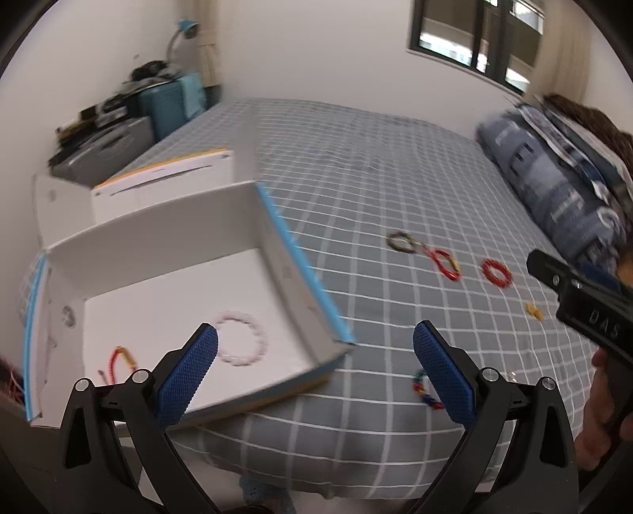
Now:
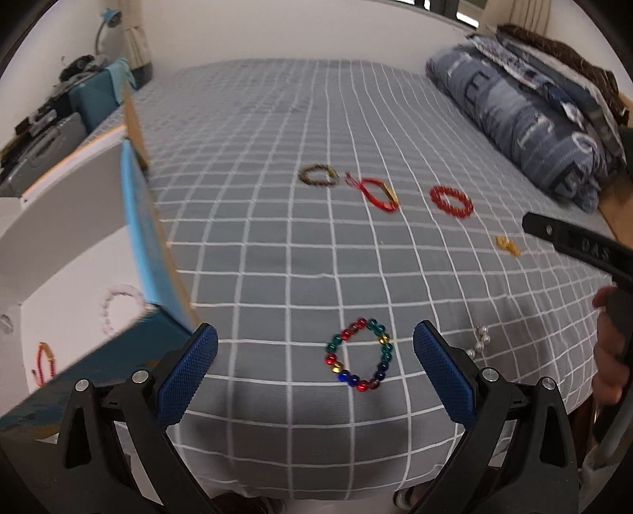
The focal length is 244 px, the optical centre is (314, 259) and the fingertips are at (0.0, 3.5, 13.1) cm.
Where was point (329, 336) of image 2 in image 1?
[416, 370]
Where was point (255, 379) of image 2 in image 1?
[364, 399]
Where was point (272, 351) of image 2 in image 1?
[377, 379]
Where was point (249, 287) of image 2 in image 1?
[358, 330]
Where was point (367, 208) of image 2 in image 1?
[438, 276]
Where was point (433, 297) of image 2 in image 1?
[481, 348]
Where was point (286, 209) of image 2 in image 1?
[381, 269]
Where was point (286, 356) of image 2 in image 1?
[386, 383]
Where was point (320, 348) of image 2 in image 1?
[410, 379]
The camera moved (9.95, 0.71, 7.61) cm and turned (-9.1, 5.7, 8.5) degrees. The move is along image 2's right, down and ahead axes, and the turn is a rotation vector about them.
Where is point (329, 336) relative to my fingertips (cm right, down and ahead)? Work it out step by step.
In image 1: (416, 370)
Lens distortion: too large to triangulate
Estimated depth ≈ 21.1 cm
Right of the camera ≈ 1.3 cm
Down from the camera ≈ 6.9 cm
From the fingertips = (right, down, depth) - fingertips = (1.3, 6.9, 21.1) - (0.0, 3.5, 13.1) = (1.3, 3.4, 8.0) cm
Between the fingers? no
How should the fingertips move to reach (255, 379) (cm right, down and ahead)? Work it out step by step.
In image 1: (364, 399)
Lens distortion: too large to triangulate
Estimated depth ≈ 18.2 cm
Right of the camera ≈ -5.0 cm
Down from the camera ≈ 10.0 cm
From the fingertips = (right, down, depth) - fingertips = (-5.0, 10.0, 18.2) - (0.0, 3.5, 13.1) = (-5.0, 6.5, 5.1) cm
Between the fingers? no
